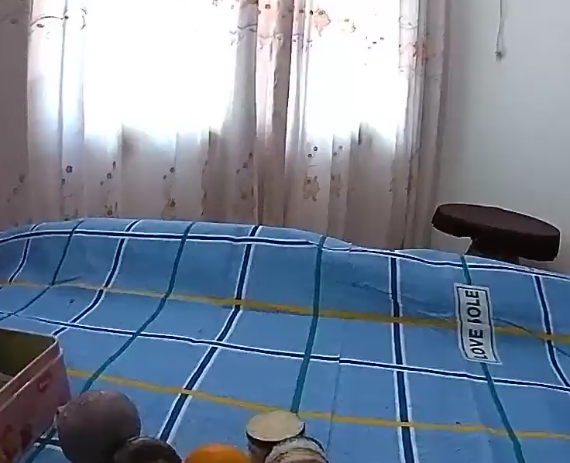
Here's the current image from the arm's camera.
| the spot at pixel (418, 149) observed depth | 2.41 m |
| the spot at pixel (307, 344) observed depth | 0.40 m |
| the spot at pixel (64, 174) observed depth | 1.15 m |
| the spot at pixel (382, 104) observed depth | 2.16 m |
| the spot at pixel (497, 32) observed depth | 2.27 m |
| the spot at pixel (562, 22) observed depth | 2.02 m |
